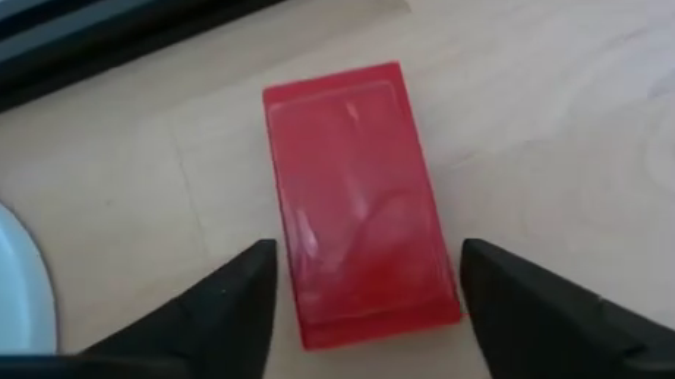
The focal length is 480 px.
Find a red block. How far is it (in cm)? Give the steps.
Location: (366, 248)
Opposite edges: (330, 77), (383, 335)
Span in the image = sqrt((383 - 330)^2 + (335 - 77)^2) = 263 px
True span: about 6.0 cm
Distance from the camera = focal length * true span / span in the image = 480 * 6.0 / 263 = 11.0 cm
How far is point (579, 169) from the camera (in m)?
0.115
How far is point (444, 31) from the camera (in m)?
0.130
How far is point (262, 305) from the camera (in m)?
0.089
